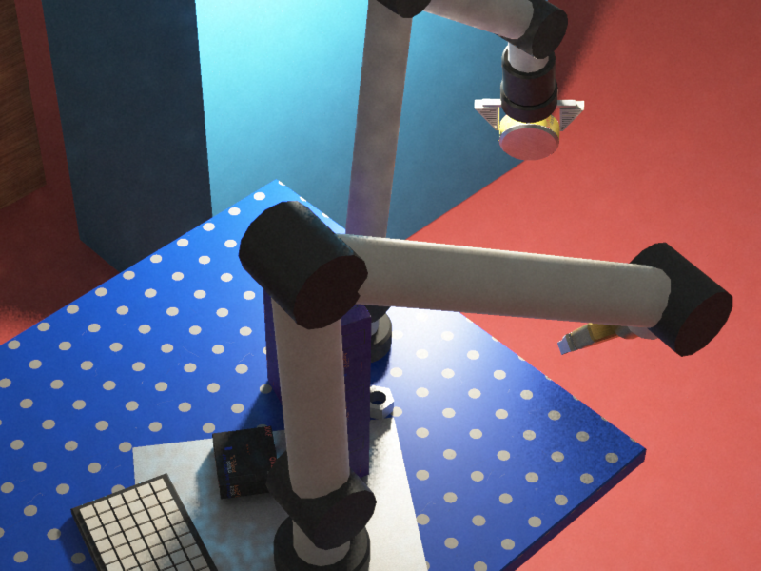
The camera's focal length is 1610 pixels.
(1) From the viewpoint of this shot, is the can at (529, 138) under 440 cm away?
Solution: yes
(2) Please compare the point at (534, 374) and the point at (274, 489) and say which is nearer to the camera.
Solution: the point at (274, 489)
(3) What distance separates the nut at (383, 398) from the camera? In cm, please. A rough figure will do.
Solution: 217 cm
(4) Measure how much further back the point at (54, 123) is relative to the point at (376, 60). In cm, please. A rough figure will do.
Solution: 170 cm
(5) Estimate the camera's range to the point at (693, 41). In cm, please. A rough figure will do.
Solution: 387 cm
